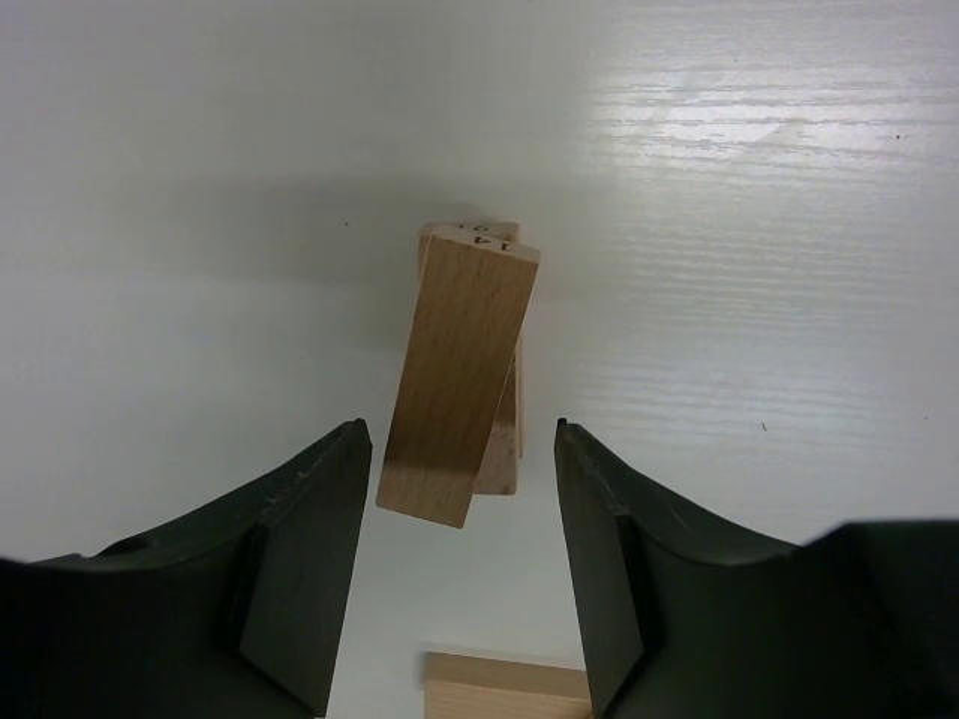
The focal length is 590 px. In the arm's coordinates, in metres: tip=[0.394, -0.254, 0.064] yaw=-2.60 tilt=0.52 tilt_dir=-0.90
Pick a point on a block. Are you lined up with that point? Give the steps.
Block: pixel (477, 277)
Spot straight below the gripper: (458, 433)
Gap right in the image ≈ 0.006 m
Gap up in the image ≈ 0.041 m
Image right, in the arm's axes = (cos(yaw), sin(yaw)) = (cos(-2.60), sin(-2.60)) = (-0.857, -0.516)
Image up, in the arm's axes = (-sin(yaw), cos(yaw)) = (0.516, -0.857)
Move = gap right * image right + gap up * image up = 0.006 * (-0.857, -0.516) + 0.041 * (0.516, -0.857) = (0.016, -0.038) m
Target = tip + move = (0.394, -0.254) + (0.016, -0.038) = (0.410, -0.292) m
Distance to move = sqrt(0.016^2 + (-0.038)^2) = 0.041 m
Lined up (within 0.02 m)? 0.041 >= 0.02, so no
